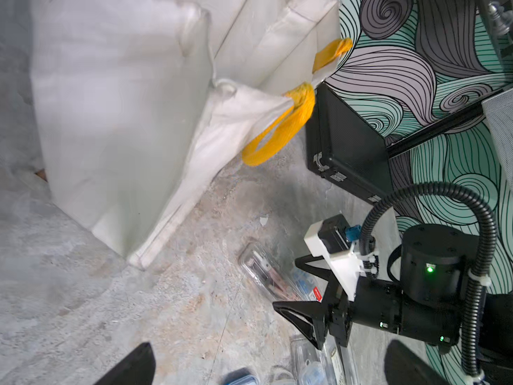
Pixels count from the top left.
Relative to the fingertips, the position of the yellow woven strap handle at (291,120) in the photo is higher.
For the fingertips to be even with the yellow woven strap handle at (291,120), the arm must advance 12 cm.
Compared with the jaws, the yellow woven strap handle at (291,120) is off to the right.
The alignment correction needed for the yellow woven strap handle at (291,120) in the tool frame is 2 cm to the right and 7 cm up.
